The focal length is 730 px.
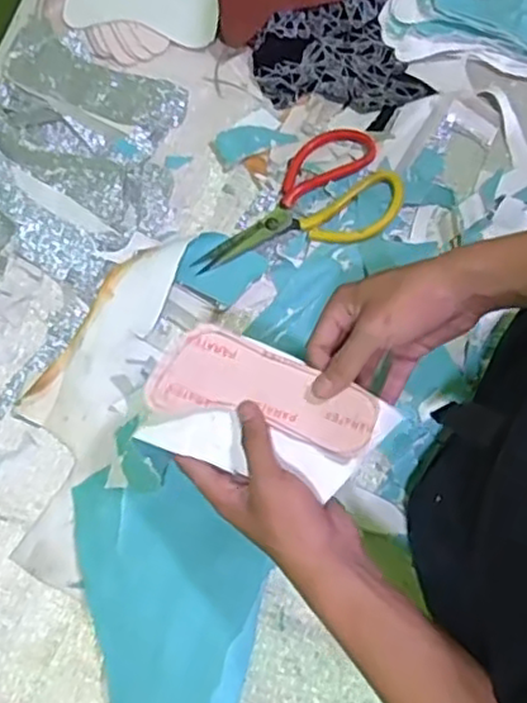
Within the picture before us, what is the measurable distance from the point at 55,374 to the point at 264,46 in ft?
1.264

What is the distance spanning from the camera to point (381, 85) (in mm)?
716

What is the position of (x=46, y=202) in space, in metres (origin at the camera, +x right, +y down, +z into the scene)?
(-0.203, -0.144, 0.710)

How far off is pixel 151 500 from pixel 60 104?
401 mm

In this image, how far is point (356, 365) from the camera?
0.494 m

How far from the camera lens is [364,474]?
66.0 cm

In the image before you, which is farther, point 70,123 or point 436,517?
point 70,123

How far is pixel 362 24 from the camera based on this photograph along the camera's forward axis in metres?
0.723

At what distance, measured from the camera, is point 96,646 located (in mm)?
634

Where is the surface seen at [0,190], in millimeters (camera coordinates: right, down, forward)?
(-247, -156, 716)

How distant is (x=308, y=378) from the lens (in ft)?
1.708

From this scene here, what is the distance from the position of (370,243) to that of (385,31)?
9.08 inches

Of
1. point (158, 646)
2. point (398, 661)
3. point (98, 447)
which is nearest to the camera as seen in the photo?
point (398, 661)

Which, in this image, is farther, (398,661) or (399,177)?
(399,177)

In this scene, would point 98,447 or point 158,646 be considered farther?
point 98,447

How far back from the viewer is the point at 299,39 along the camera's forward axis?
733 mm

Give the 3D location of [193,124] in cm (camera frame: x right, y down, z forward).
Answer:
(-6.8, -23.1, 73.7)

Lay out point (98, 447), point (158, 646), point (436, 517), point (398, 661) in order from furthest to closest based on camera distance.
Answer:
point (98, 447) > point (158, 646) > point (436, 517) > point (398, 661)

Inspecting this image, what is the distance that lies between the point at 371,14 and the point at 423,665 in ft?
1.999

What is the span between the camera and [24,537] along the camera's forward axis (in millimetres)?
680

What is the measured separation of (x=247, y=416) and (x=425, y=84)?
1.390ft

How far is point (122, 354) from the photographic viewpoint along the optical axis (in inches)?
27.17

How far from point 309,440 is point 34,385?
30.7cm
